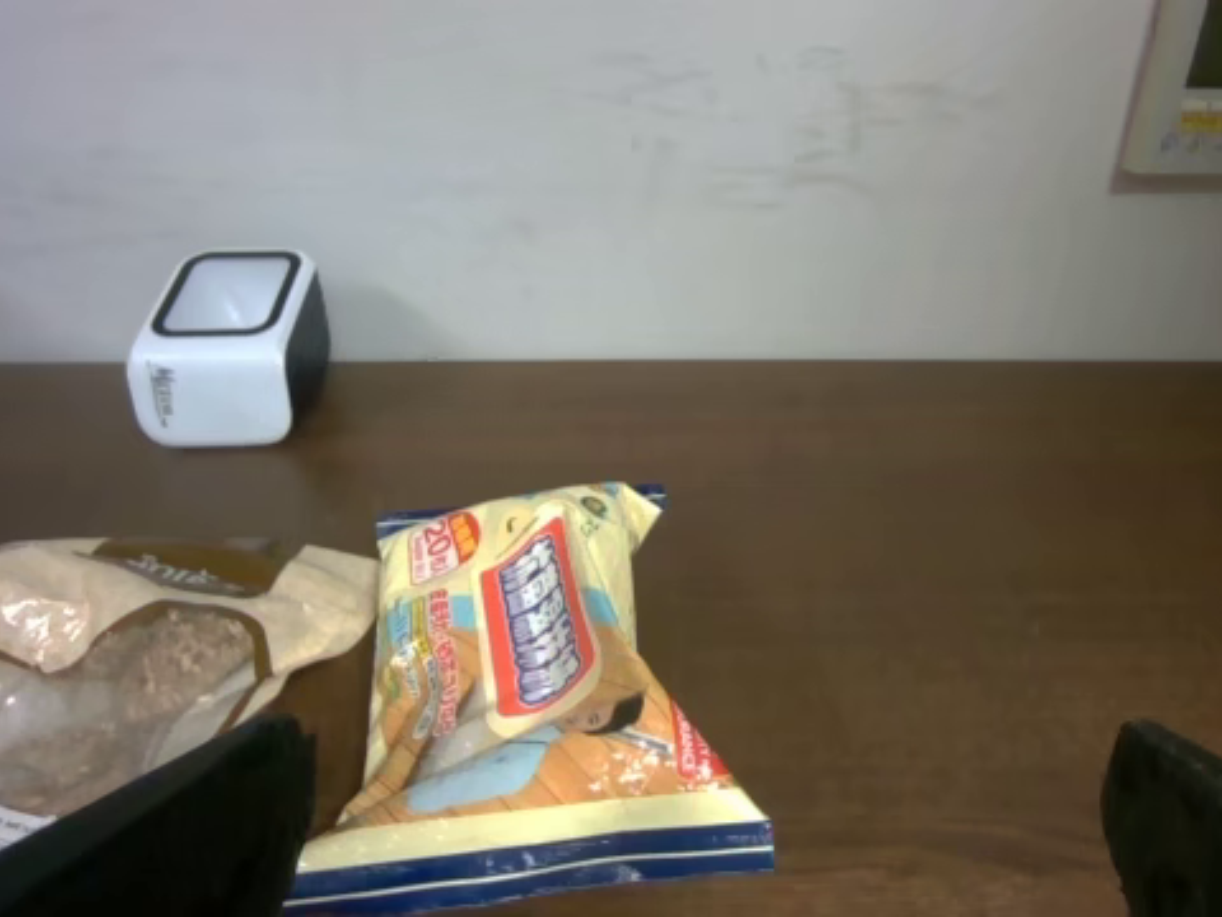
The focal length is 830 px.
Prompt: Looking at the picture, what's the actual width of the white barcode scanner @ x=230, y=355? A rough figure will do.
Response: roughly 12 centimeters

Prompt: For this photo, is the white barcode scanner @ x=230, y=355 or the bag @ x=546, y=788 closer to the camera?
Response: It's the bag.

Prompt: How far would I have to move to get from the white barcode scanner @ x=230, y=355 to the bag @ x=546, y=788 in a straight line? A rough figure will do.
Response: 37 centimeters or so.

